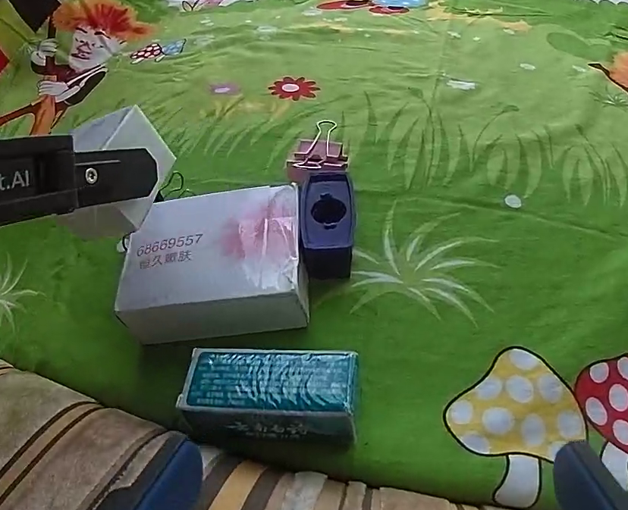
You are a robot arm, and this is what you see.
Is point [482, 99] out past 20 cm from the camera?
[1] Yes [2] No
1
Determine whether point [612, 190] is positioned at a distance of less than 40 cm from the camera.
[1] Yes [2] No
1
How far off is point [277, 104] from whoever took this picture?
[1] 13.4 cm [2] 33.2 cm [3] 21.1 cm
2
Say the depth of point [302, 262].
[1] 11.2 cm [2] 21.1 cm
2
